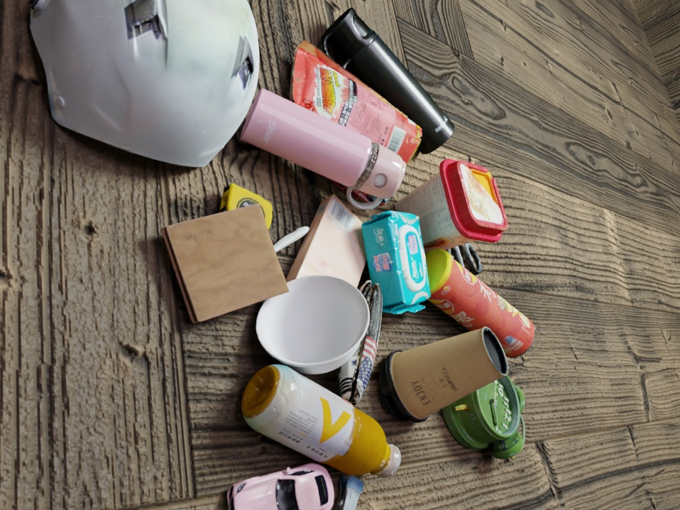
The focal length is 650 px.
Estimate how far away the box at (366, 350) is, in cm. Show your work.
Edges: (378, 283), (347, 401)
Physical span parallel to the image plane ≈ 14.0 cm
Apparent span = √((378 - 347)² + (401 - 283)²) = 122 px
Depth = focal length · physical span / apparent span = 650 · 14.0 / 122 = 74.6 cm
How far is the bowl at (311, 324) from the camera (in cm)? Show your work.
Edges: (255, 323), (368, 323)
Physical span parallel to the image plane ≈ 12.1 cm
Apparent span = 368 - 255 = 113 px
Depth = focal length · physical span / apparent span = 650 · 12.1 / 113 = 69.6 cm
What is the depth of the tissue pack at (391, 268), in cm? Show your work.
Edges: (387, 210), (404, 313)
Physical span parallel to the image plane ≈ 13.4 cm
Apparent span = √((404 - 387)² + (313 - 210)²) = 104 px
Depth = focal length · physical span / apparent span = 650 · 13.4 / 104 = 83.8 cm
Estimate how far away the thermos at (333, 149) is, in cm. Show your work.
Edges: (250, 107), (396, 192)
Physical span parallel to the image plane ≈ 20.5 cm
Apparent span = √((396 - 250)² + (192 - 107)²) = 169 px
Depth = focal length · physical span / apparent span = 650 · 20.5 / 169 = 78.8 cm
